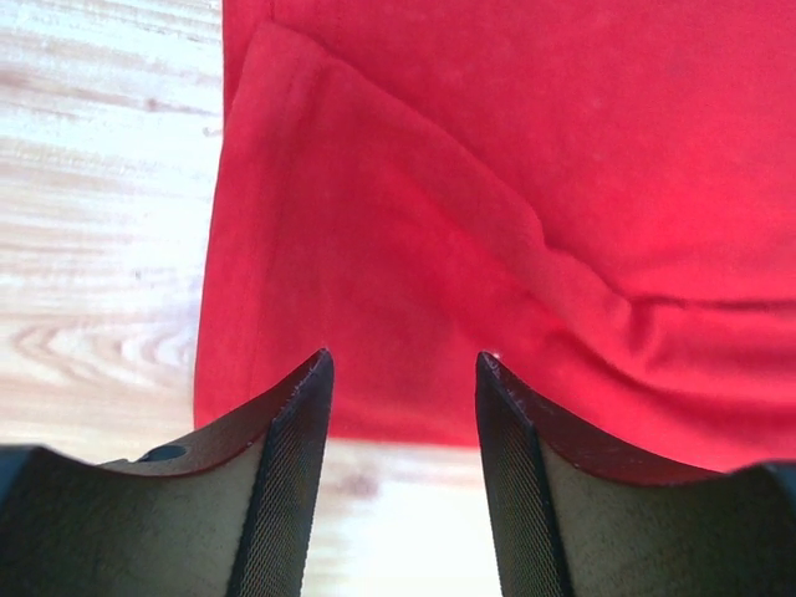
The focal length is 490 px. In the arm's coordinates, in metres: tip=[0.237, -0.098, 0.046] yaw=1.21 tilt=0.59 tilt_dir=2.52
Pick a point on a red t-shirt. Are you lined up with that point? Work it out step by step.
Red t-shirt: at (549, 185)
Spot straight below the gripper: (390, 334)
Gap right in the image ~ 0.056 m
Gap up in the image ~ 0.052 m
Image right, in the arm's axes = (cos(yaw), sin(yaw)) = (cos(1.21), sin(1.21)) = (0.353, 0.936)
Image up, in the arm's axes = (-sin(yaw), cos(yaw)) = (-0.936, 0.353)
Move = gap right * image right + gap up * image up = 0.056 * (0.353, 0.936) + 0.052 * (-0.936, 0.353) = (-0.029, 0.071) m
Target = tip + move = (0.237, -0.098) + (-0.029, 0.071) = (0.208, -0.027) m
Distance to move = sqrt((-0.029)**2 + 0.071**2) = 0.077 m
Lined up (within 0.02 m)? 0.077 >= 0.02, so no
